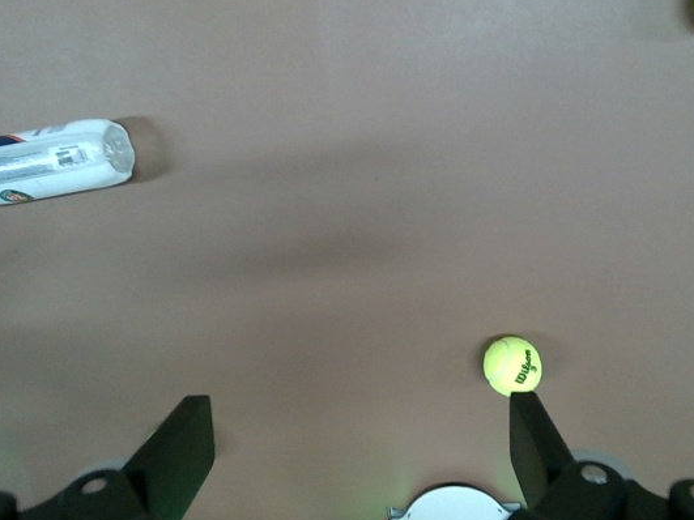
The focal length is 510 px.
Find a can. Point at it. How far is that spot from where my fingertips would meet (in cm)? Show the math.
Where the fingertips would meet: pixel (362, 400), depth ~ 16.4 cm
Can: pixel (54, 161), depth ~ 51.9 cm
Ahead = object depth - fingertip depth = 51.9 - 16.4 = 35.5 cm
Right of the fingertips ~ -34.3 cm
Down from the fingertips ~ -11.7 cm
Straight-line distance = sqrt(ahead**2 + right**2 + down**2) = sqrt(35.5**2 + (-34.3)**2 + (-11.7)**2) = 50.7 cm
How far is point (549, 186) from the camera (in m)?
0.57
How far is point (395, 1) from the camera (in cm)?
52.1
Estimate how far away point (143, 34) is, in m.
0.54
